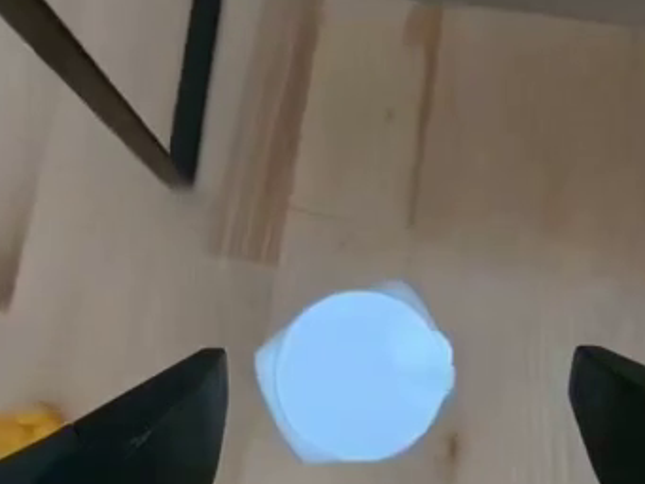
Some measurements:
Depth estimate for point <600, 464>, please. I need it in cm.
~9.4 cm
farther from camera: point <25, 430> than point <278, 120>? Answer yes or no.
no
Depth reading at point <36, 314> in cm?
~21.9 cm
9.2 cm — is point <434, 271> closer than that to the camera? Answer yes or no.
no
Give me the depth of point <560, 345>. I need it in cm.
~21.7 cm
